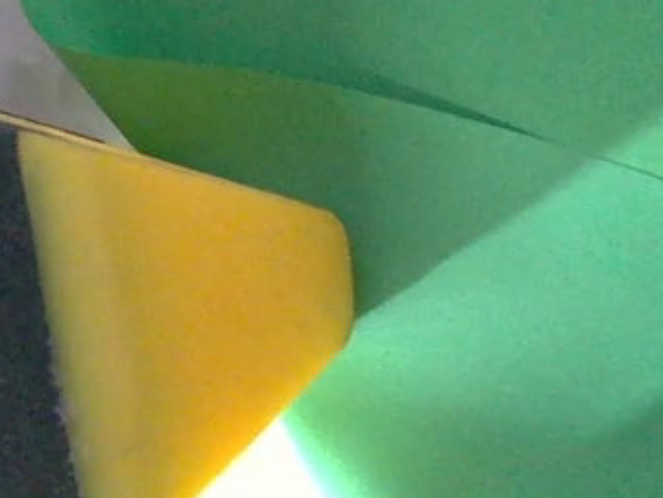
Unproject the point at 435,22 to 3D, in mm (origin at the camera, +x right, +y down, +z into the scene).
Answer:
(10, -22, 78)

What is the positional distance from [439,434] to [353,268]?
22 millimetres

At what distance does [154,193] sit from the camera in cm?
6.1

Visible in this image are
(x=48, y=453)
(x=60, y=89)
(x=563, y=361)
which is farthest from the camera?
(x=60, y=89)

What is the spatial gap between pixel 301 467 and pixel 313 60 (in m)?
0.051

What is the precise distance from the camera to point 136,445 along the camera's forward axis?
60mm

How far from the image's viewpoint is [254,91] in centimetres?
8.7

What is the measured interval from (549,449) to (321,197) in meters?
0.037

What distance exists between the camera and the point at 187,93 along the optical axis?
0.089 m

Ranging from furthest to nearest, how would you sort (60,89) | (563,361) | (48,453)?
(60,89) → (563,361) → (48,453)

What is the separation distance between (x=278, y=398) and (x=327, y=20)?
0.040 metres

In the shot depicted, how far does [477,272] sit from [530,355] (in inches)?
0.40

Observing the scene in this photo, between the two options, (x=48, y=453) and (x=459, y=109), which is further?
(x=459, y=109)

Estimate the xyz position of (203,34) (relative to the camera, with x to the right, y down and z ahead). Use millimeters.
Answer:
(-15, -25, 93)

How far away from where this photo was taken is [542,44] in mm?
73

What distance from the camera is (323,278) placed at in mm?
82

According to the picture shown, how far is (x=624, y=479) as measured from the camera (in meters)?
0.076

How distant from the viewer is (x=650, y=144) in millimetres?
69

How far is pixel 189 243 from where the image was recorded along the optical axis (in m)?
0.065

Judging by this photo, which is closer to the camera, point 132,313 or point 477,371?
point 132,313

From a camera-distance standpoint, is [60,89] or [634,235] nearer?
[634,235]

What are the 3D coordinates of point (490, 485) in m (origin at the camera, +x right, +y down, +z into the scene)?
(0.018, 0.027, 0.085)
